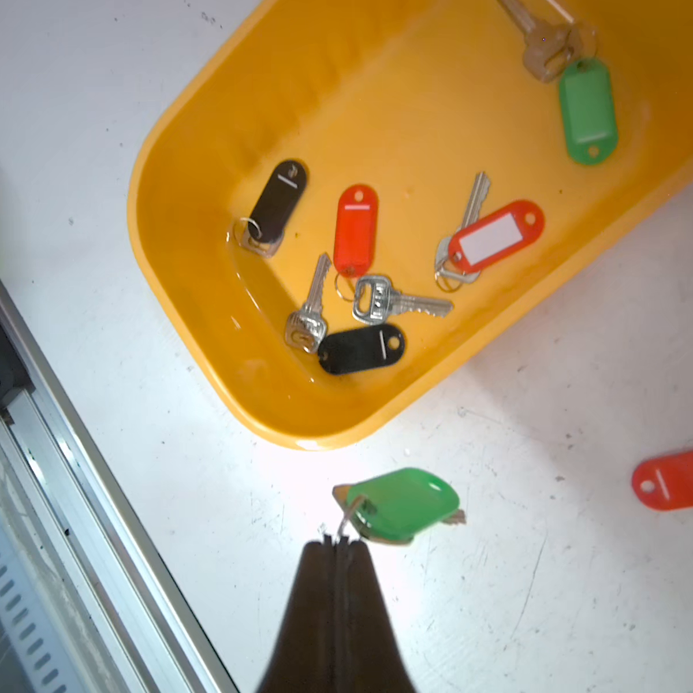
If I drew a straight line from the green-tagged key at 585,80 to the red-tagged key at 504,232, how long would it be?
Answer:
7.8 centimeters
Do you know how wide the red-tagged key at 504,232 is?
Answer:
2.2 centimeters
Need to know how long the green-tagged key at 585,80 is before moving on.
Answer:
5.0 centimeters
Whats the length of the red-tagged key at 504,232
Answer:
5.0 centimeters
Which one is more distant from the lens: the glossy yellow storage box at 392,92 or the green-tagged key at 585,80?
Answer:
The glossy yellow storage box
